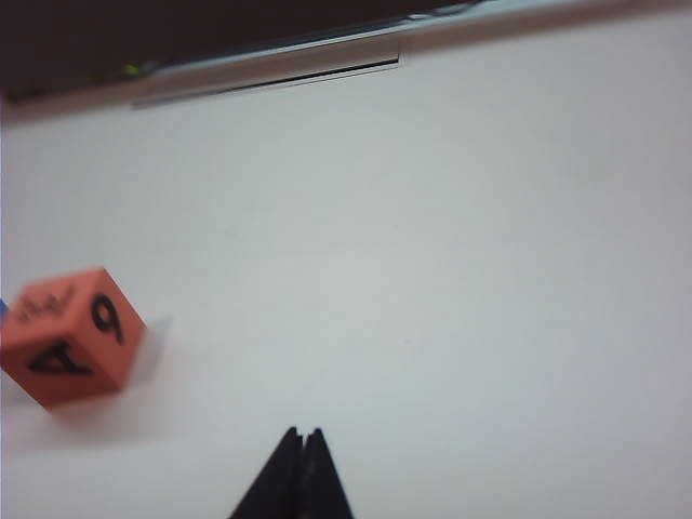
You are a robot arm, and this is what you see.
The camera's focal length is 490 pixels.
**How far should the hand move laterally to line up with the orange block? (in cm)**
left 13.5

